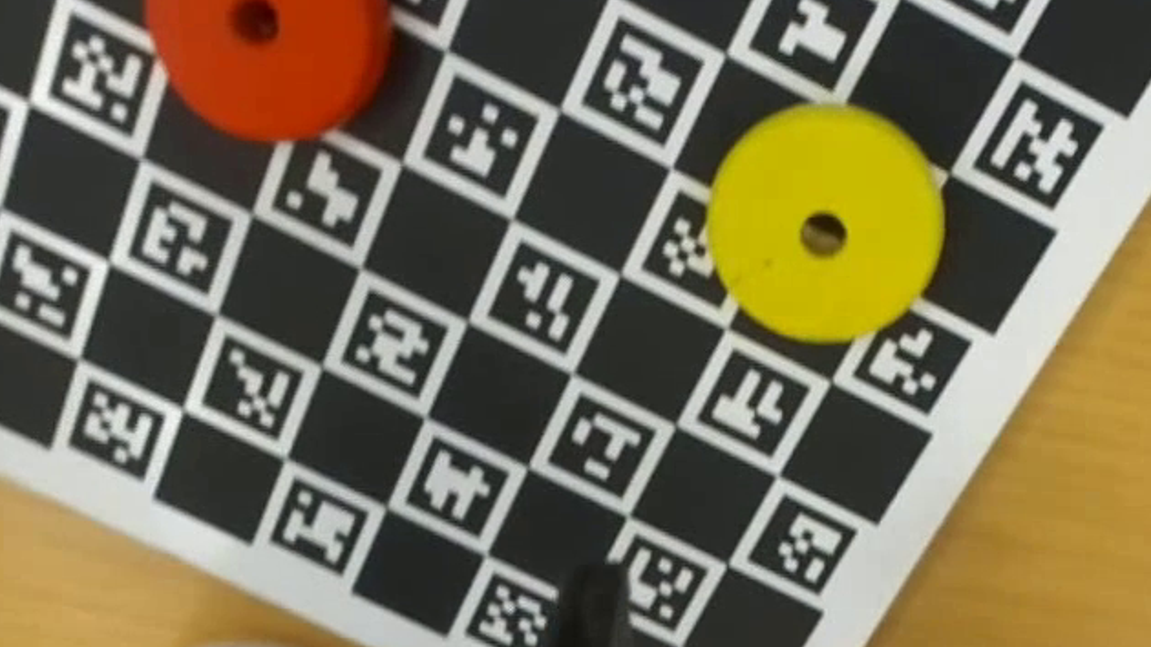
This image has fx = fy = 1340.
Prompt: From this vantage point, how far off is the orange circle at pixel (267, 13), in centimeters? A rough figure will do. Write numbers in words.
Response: Twenty-one centimetres.

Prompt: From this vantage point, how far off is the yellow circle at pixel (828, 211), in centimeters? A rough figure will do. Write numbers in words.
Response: Twenty-one centimetres.

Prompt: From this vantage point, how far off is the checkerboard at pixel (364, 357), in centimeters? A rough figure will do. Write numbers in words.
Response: Twenty-three centimetres.

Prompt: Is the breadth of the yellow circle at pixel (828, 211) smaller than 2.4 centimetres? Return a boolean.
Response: False

